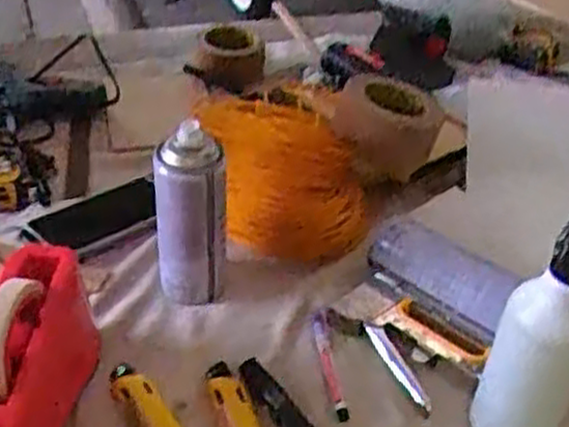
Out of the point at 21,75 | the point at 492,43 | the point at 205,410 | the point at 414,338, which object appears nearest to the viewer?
the point at 205,410

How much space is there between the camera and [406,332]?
0.766 metres

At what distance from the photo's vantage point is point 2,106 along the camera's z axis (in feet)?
3.240

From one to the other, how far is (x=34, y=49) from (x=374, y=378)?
0.643 metres

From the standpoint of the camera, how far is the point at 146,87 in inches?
46.82

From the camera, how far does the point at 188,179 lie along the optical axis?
0.705 m

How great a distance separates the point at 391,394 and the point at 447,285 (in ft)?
0.380

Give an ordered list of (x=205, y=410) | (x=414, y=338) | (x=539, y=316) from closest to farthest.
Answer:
(x=539, y=316) < (x=205, y=410) < (x=414, y=338)

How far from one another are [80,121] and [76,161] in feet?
0.161

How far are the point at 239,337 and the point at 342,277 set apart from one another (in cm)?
12.7

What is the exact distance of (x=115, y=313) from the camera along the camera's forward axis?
0.777 m

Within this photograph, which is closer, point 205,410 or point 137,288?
point 205,410

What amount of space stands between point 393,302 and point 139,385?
25.4cm

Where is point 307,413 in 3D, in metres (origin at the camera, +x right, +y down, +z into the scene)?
(0.019, 0.167, 0.683)

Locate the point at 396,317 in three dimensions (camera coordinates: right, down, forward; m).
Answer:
(0.105, 0.098, 0.778)

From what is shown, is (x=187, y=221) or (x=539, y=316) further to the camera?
(x=187, y=221)

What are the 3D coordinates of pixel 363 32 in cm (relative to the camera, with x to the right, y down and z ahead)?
(11.9, -27.5, 126.5)

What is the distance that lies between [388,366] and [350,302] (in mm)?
77

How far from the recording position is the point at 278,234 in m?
0.829

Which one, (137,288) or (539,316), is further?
(137,288)

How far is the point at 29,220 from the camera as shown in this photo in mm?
869

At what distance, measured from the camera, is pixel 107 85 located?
41.16 inches

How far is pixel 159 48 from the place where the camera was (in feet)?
3.838
